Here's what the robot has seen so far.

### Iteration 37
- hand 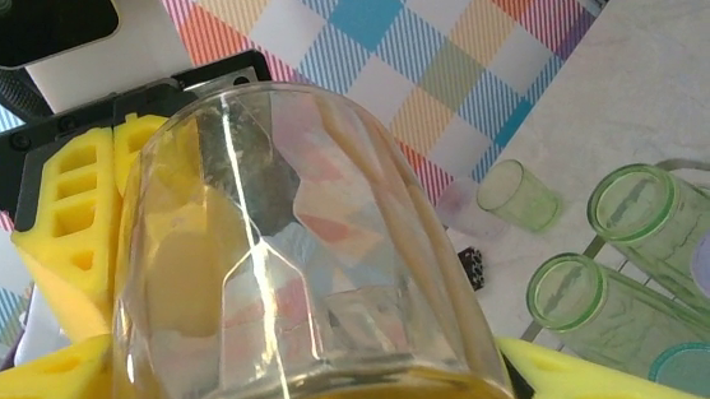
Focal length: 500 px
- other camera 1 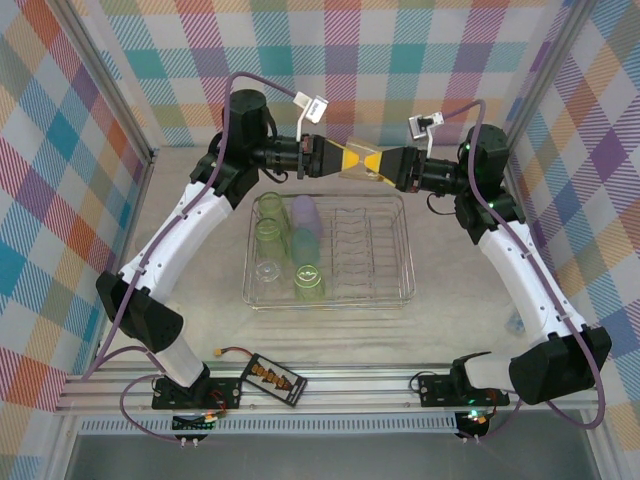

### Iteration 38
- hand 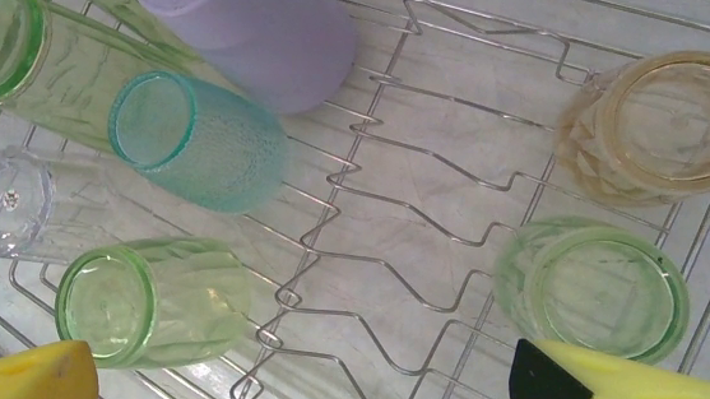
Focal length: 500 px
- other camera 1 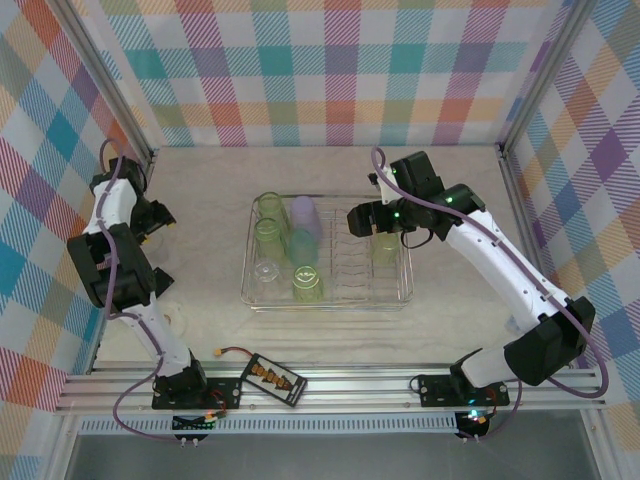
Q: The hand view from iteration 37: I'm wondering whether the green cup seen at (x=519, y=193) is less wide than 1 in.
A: no
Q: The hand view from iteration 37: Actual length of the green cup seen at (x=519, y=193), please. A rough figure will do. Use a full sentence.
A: Along its longest axis, the green cup seen at (x=519, y=193) measures 4 in.
